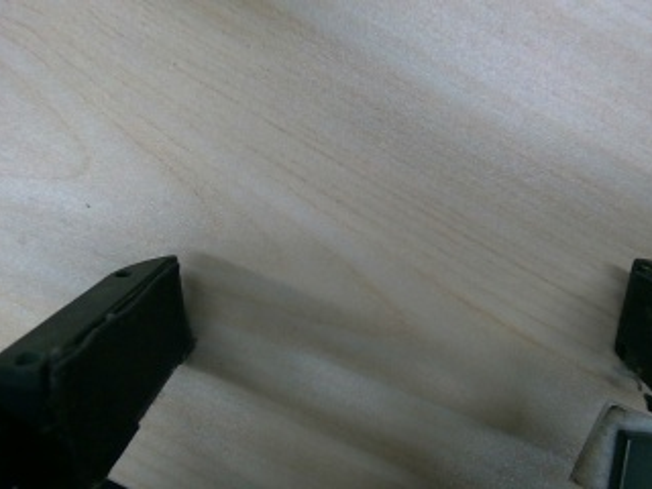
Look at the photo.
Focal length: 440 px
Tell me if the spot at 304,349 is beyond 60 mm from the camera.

Yes

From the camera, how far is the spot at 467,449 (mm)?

97 mm

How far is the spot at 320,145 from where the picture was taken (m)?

0.094 m

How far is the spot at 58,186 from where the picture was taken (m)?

0.101 m

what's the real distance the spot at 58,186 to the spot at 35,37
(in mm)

31 mm

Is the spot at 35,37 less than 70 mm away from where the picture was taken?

No

